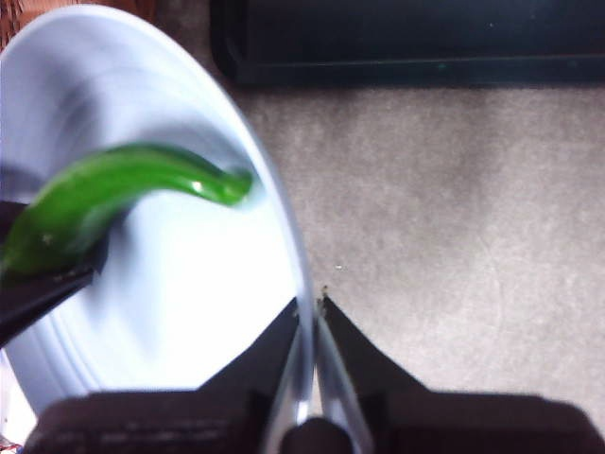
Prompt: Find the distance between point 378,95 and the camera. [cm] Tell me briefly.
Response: Approximately 20.5 cm.

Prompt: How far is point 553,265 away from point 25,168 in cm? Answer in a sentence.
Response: I get 23.1 cm.

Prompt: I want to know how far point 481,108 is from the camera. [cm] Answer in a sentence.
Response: Its depth is about 18.4 cm.

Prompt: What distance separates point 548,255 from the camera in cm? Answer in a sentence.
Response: It's about 18.0 cm away.

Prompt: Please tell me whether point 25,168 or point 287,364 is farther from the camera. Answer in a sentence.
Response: It would be point 25,168.

